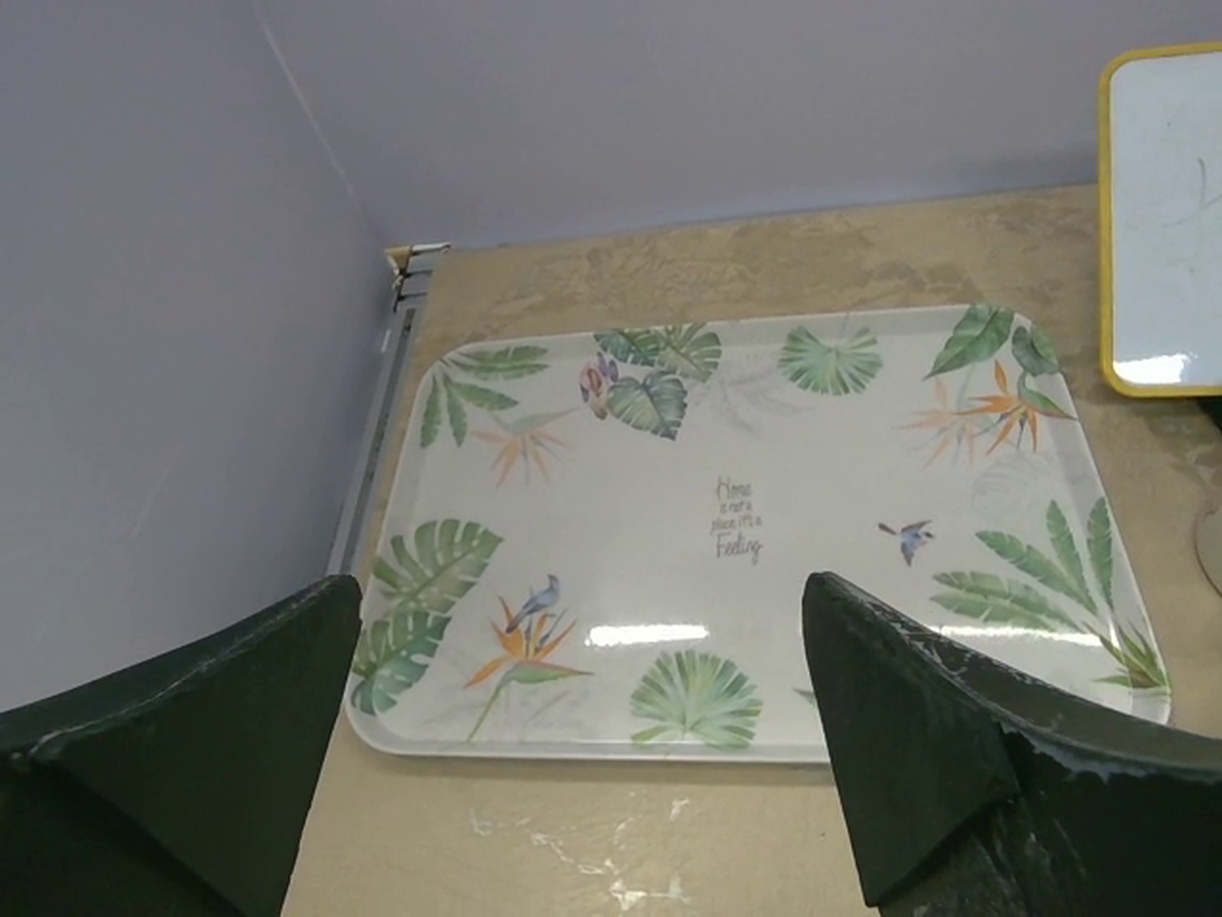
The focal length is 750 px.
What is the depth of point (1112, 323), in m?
0.451
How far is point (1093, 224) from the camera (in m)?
0.566
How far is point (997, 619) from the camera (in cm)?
41.0
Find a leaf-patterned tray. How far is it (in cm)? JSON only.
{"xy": [617, 501], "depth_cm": 49.2}
